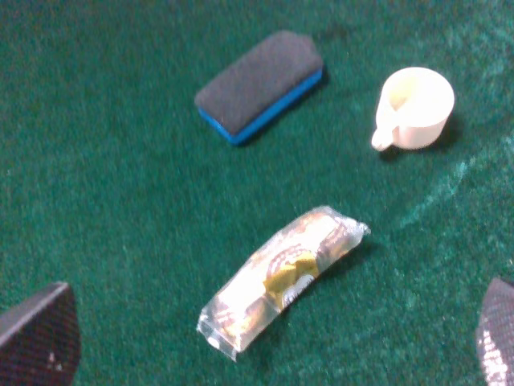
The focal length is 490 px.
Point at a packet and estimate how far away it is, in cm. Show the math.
Pixel: (306, 247)
Endpoints: (207, 341), (341, 215)
Apparent span = sqrt((341 - 207)^2 + (341 - 215)^2) = 184 px
True span ≈ 12.8 cm
Distance = focal length * true span / apparent span = 490 * 12.8 / 184 = 34.1 cm
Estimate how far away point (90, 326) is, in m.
0.357
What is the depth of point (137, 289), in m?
0.367
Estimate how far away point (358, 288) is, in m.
0.359
